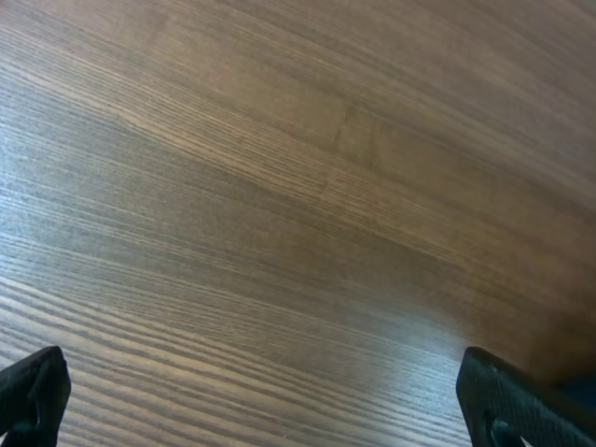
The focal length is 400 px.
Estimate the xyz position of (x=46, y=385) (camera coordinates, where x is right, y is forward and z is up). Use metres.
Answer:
(-0.054, 0.082, -0.035)

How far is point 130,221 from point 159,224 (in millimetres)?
19

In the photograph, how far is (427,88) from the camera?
1.292 ft

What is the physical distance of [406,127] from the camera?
0.37 meters

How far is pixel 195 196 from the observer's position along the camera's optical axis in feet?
0.93

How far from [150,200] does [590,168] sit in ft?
1.53

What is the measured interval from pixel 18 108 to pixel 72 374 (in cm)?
17.4

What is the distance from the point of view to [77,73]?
26.9 cm

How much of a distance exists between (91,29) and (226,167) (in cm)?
13.9

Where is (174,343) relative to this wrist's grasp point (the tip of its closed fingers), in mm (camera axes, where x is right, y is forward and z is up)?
(-73, 163, -45)

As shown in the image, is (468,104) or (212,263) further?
(468,104)

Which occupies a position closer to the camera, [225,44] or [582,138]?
[225,44]

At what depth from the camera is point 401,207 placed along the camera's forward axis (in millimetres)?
353

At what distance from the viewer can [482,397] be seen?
8.8 cm

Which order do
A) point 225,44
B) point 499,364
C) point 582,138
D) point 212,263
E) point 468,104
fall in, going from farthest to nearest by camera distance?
point 582,138
point 468,104
point 225,44
point 212,263
point 499,364

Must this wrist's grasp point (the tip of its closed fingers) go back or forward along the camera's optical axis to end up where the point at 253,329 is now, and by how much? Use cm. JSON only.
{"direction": "forward", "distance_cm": 18.6}

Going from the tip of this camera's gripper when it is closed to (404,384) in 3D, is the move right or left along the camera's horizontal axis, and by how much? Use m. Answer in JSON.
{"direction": "right", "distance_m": 0.090}

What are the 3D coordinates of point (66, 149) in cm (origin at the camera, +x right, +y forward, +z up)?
(-15.4, 25.6, 4.9)

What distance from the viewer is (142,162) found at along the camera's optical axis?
0.27 meters

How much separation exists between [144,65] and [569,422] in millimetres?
310

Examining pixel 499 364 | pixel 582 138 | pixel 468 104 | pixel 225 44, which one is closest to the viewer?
pixel 499 364

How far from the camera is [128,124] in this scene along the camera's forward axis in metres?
0.28

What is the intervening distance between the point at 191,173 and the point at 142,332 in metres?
0.11

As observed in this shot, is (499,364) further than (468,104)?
No

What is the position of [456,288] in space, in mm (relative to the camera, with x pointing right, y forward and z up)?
(136, 358, -56)

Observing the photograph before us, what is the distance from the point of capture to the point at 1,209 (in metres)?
0.23

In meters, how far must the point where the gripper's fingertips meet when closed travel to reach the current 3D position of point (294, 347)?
0.20
